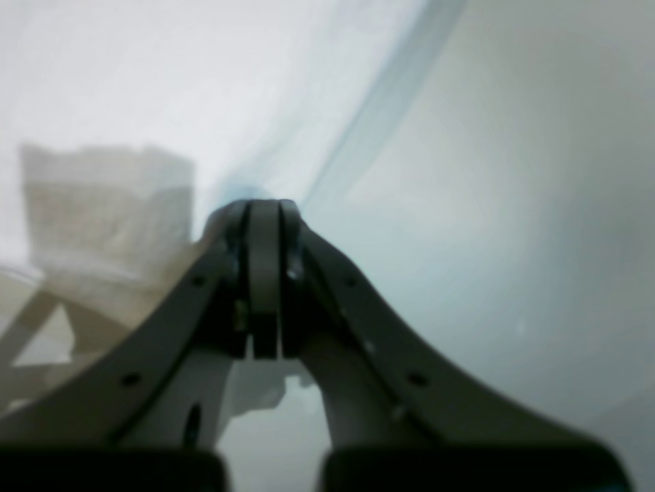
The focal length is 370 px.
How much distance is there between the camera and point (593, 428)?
238mm

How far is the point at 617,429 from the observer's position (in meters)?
0.246

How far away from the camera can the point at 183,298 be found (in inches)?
3.01

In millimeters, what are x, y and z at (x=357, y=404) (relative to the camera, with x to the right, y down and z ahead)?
(5, 29, 70)

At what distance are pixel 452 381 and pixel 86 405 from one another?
0.054 metres

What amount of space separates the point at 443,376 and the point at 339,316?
22 millimetres

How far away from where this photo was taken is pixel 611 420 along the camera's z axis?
242 mm

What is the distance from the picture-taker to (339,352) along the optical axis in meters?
0.075

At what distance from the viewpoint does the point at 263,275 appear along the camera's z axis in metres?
0.091

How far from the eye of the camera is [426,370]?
0.062 metres

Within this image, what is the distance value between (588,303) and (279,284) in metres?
0.194

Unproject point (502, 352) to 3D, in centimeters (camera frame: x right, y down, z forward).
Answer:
(8.9, 5.5, 20.0)

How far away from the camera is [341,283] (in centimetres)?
8.3

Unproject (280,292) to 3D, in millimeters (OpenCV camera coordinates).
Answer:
(-12, 12, 93)

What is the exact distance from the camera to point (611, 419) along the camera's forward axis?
0.791 feet
